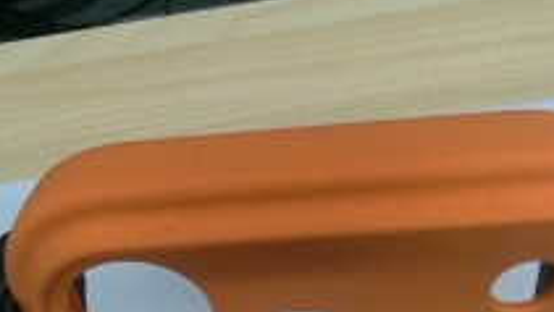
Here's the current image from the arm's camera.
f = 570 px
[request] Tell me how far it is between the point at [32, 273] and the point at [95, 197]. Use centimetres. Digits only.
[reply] 1.3
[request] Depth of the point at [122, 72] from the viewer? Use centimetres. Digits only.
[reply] 29.1
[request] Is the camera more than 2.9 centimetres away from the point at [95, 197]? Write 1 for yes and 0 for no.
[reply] 1
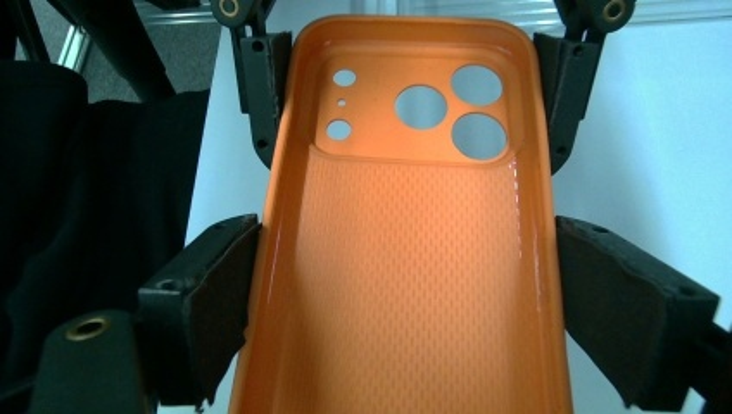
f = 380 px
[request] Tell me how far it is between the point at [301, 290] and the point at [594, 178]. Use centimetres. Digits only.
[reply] 20.2
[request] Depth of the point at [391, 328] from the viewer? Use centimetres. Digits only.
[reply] 9.1
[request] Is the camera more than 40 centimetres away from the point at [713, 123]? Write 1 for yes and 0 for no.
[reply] 0
